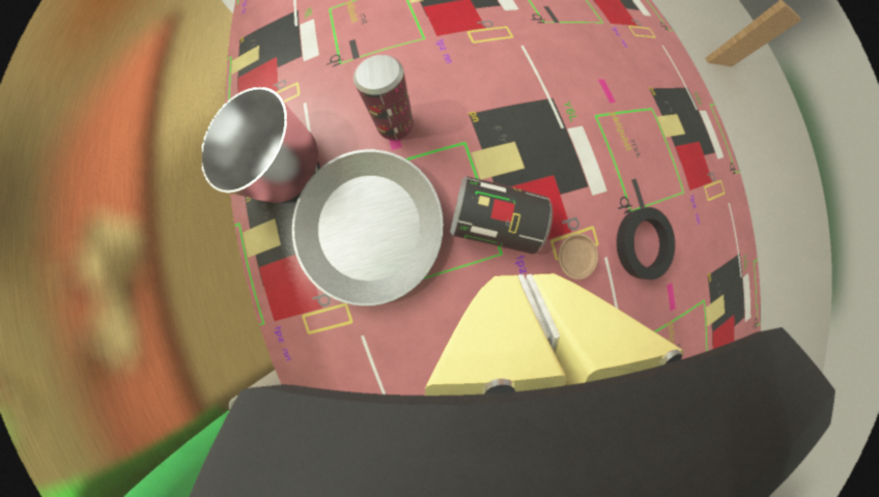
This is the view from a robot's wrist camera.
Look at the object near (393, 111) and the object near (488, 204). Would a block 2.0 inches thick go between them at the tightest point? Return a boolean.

True

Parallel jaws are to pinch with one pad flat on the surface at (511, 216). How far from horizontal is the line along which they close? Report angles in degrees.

82

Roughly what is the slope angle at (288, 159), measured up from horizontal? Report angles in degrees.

87

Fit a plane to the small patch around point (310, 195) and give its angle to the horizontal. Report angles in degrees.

41

